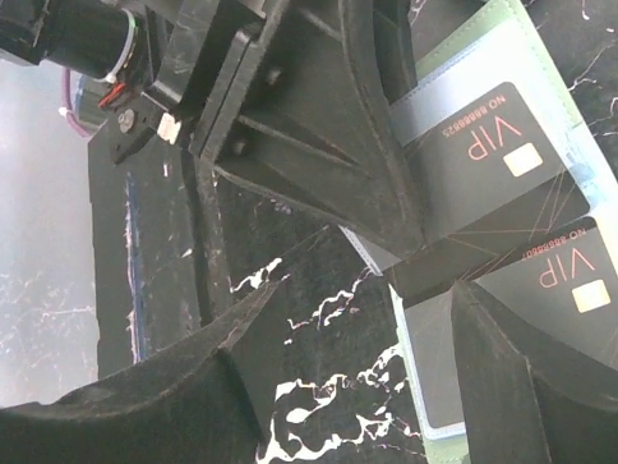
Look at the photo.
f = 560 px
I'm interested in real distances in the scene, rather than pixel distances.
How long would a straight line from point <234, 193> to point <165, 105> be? approx. 17.2 cm
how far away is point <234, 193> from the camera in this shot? approx. 34.6 cm
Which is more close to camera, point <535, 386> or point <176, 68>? point <535, 386>
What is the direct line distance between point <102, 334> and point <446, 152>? approx. 32.9 cm
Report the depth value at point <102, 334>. approx. 42.8 cm
